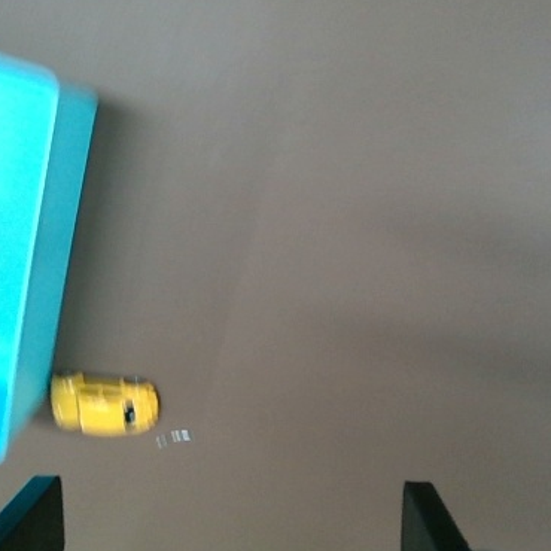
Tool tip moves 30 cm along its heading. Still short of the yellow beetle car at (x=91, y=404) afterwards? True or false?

True

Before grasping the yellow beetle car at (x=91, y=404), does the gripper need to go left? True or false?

True

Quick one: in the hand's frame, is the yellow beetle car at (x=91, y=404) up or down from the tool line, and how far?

Down: 7.6 cm

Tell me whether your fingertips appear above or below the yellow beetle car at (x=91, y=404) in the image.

Below

